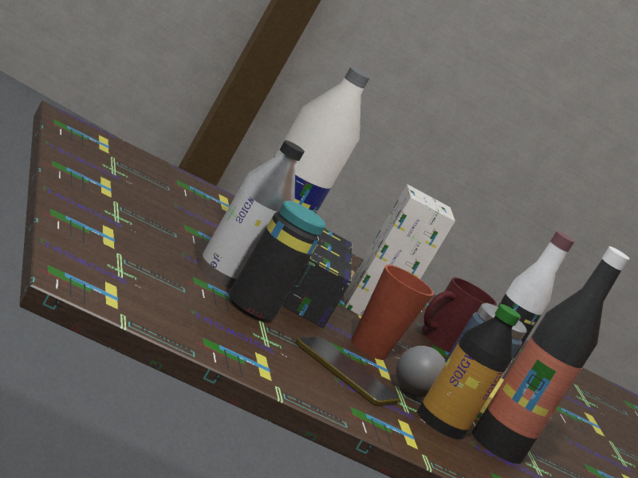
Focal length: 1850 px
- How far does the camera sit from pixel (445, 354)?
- 2.68 m, roughly.
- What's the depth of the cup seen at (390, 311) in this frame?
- I'd estimate 2.45 m.
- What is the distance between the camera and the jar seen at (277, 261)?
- Around 2.33 m.
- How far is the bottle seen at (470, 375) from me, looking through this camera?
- 2.32 m.
